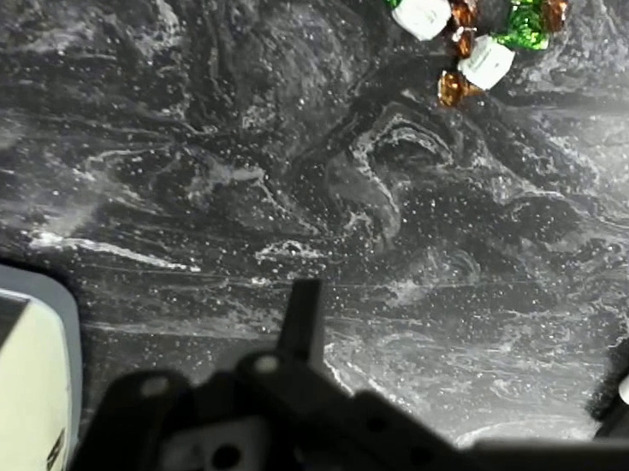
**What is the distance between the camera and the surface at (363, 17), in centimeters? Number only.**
28.8

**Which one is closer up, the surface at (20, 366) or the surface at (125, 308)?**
surface at (20, 366)

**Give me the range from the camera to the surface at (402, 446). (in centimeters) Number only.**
8.6

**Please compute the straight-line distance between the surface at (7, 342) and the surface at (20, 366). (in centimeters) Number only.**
1.6

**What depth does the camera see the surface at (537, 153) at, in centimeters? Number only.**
32.5

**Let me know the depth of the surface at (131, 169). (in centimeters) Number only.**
35.0

